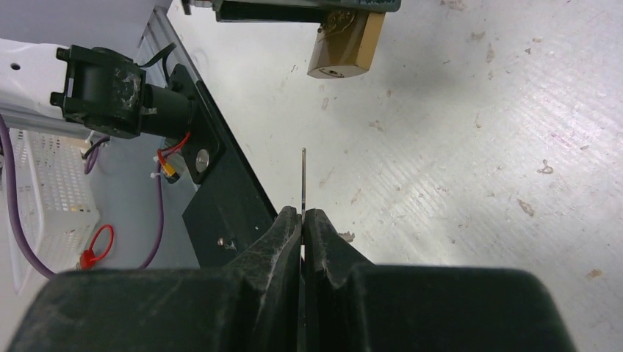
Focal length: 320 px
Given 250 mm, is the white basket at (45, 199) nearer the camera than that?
no

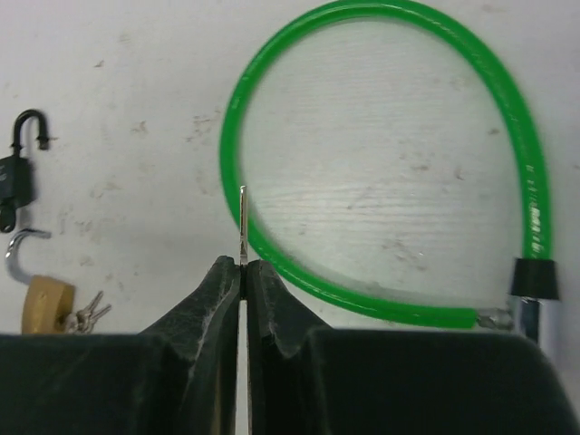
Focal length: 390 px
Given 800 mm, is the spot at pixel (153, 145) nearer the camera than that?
yes

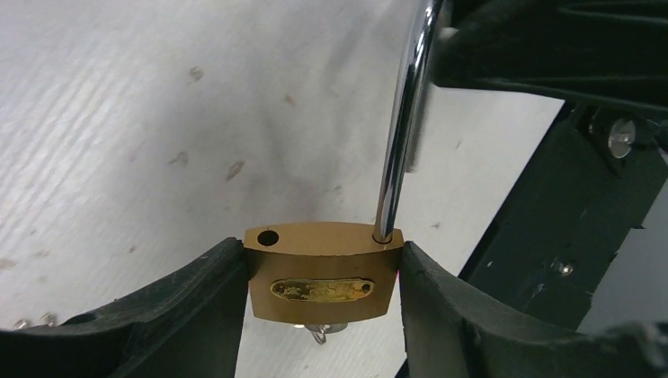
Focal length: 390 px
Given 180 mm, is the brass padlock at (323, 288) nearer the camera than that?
yes

